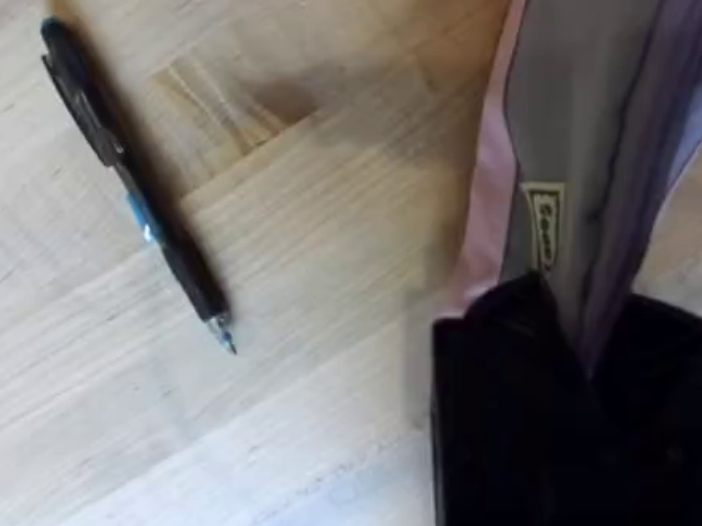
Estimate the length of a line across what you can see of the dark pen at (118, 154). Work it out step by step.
Actual size ≈ 14.6 cm
Endpoints: (44, 21), (228, 349)
Size in the image = sqrt((228 - 44)^2 + (349 - 21)^2) = 376 px
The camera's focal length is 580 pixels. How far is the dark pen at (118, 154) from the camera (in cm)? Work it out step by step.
Distance from the camera = focal length * actual size / size in the image = 580 * 14.6 / 376 = 22.5 cm
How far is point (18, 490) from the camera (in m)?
0.263
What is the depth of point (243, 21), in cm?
23.2
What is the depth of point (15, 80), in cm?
23.3
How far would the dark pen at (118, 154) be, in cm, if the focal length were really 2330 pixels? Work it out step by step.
Distance from the camera = focal length * actual size / size in the image = 2330 * 14.6 / 376 = 90.5 cm
